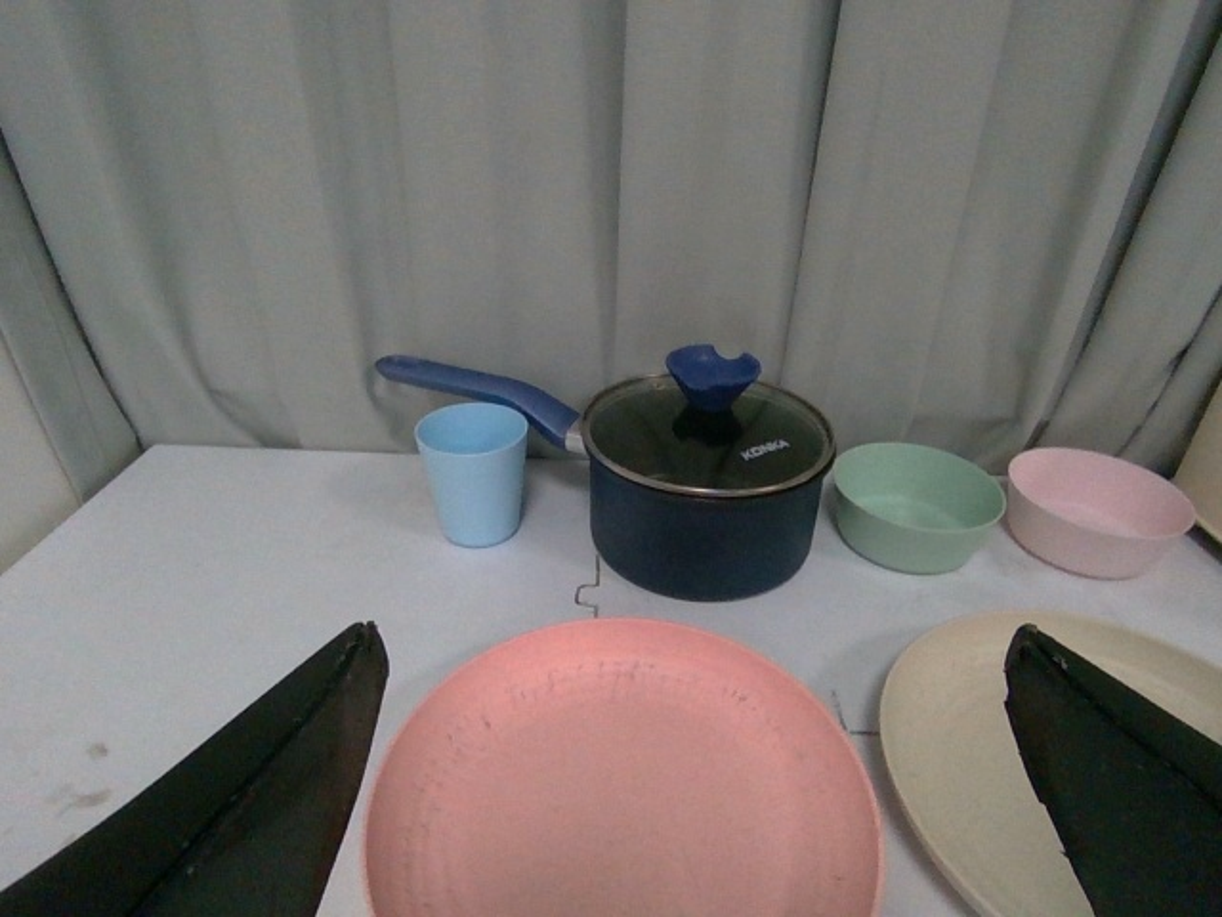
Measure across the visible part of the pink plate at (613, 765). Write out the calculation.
True span ~ 22.4 cm
Edge pixels: (382, 767), (862, 767)
Span in pixels = 862 - 382 = 480 px
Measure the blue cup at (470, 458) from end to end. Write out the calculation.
True span ~ 10.2 cm
Edge pixels: (470, 404), (470, 545)
Span in pixels = 545 - 404 = 141 px
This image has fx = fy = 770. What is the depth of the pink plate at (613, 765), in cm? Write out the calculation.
Distance from the camera = focal length * true span / span in pixels = 770 * 22.4 / 480 = 35.9 cm
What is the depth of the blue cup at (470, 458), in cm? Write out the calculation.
Distance from the camera = focal length * true span / span in pixels = 770 * 10.2 / 141 = 55.7 cm
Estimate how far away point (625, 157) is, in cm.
48.6
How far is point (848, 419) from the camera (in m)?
0.608
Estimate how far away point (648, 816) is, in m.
0.363
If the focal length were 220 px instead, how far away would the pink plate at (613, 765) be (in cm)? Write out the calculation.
Distance from the camera = focal length * true span / span in pixels = 220 * 22.4 / 480 = 10.3 cm
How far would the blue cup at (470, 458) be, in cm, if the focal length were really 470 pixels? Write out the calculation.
Distance from the camera = focal length * true span / span in pixels = 470 * 10.2 / 141 = 34.0 cm
